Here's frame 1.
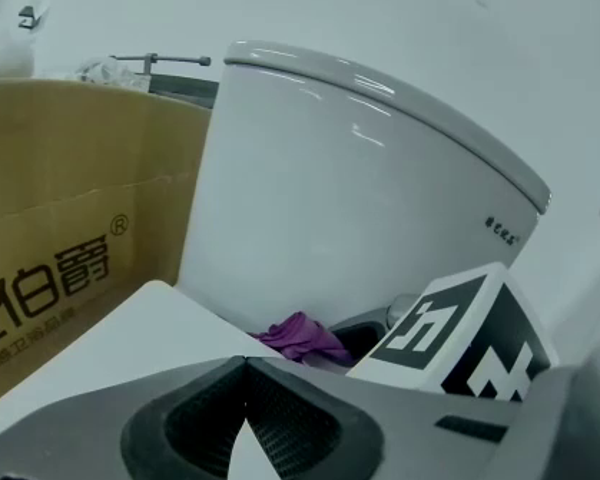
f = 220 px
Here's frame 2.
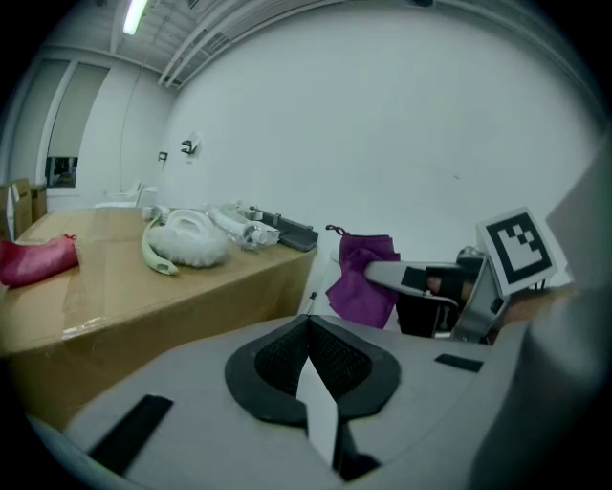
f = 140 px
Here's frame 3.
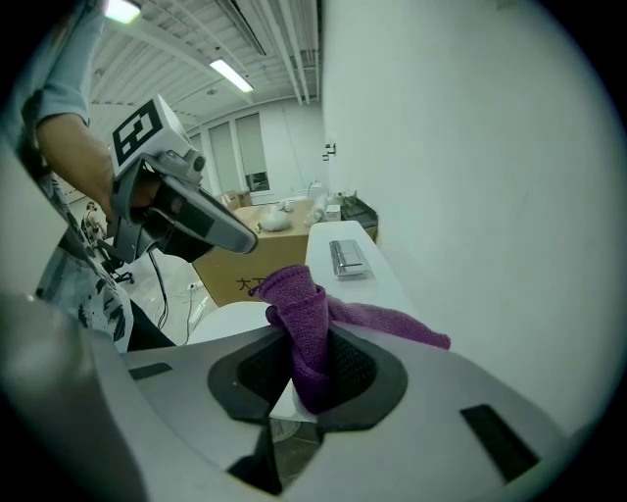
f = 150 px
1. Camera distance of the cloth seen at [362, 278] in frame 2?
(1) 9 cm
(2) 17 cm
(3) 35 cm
(2) 17 cm
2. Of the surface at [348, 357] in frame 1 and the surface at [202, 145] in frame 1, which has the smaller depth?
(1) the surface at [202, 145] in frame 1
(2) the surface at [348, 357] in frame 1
(2) the surface at [348, 357] in frame 1
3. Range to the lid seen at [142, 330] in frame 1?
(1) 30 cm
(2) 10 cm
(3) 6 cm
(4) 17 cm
(4) 17 cm
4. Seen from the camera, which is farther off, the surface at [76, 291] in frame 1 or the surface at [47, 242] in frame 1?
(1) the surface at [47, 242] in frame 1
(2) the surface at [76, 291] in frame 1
(2) the surface at [76, 291] in frame 1
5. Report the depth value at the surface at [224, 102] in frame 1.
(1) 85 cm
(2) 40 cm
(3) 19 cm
(3) 19 cm
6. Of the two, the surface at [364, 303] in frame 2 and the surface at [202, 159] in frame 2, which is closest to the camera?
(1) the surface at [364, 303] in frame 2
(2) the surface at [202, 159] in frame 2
(1) the surface at [364, 303] in frame 2
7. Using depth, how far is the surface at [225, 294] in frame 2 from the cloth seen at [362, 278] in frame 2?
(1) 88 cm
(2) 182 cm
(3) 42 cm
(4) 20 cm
(4) 20 cm
